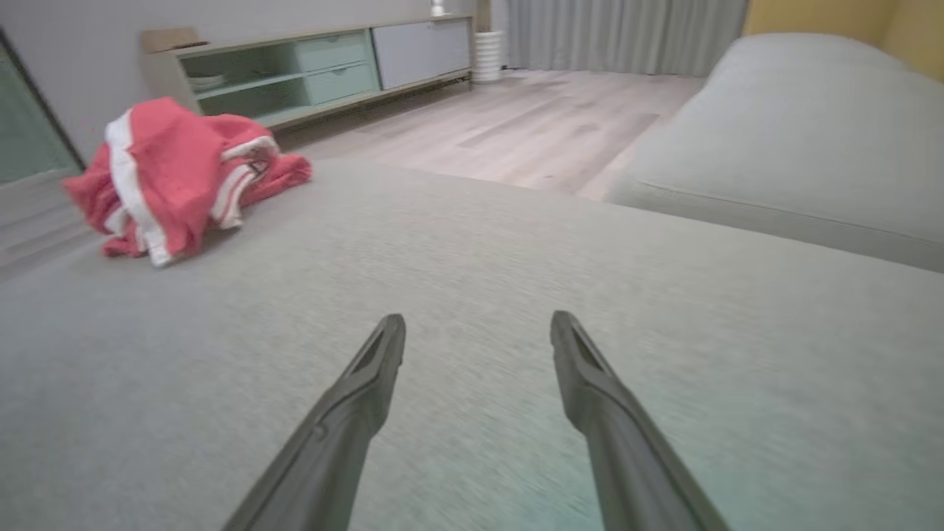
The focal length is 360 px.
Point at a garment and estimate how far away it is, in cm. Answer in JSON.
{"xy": [170, 170], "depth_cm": 29.6}
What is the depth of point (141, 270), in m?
0.29
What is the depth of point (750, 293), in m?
0.20
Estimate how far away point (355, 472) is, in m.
0.07
